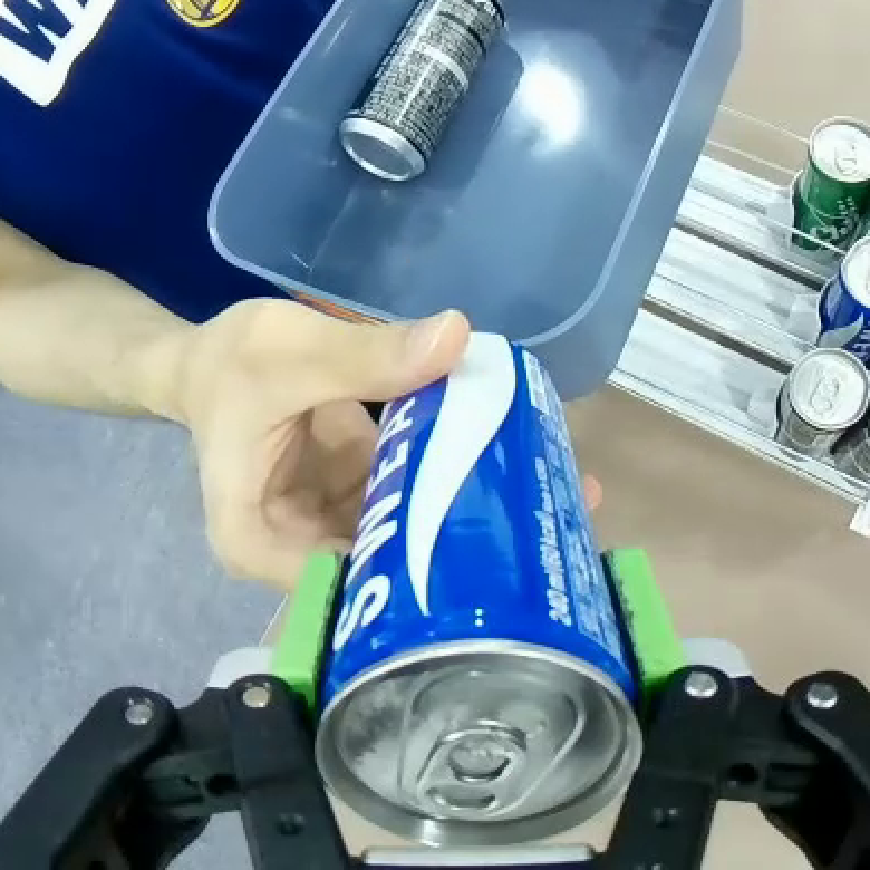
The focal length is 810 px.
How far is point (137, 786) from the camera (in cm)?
8.8
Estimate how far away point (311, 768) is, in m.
0.088
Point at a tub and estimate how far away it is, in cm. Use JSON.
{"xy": [645, 226], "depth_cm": 35.4}
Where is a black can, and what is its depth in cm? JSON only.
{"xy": [427, 72], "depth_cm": 45.2}
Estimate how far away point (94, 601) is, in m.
1.622
